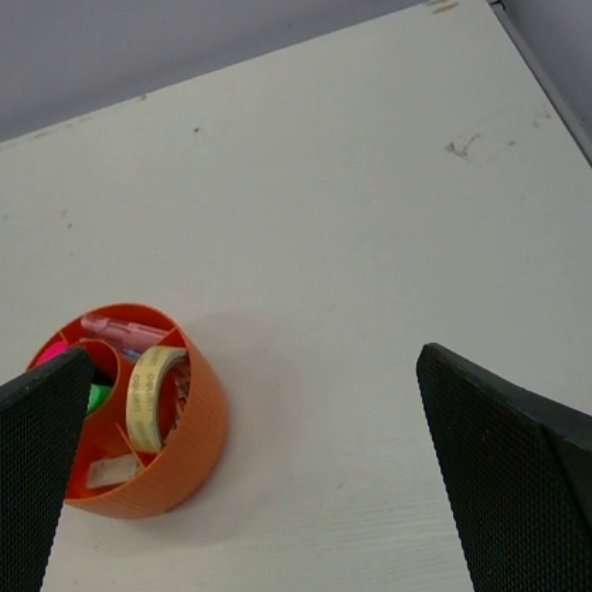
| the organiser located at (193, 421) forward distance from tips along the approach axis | 0.09 metres |
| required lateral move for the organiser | left |
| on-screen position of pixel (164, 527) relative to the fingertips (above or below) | below |
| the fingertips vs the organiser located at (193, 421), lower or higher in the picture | higher |
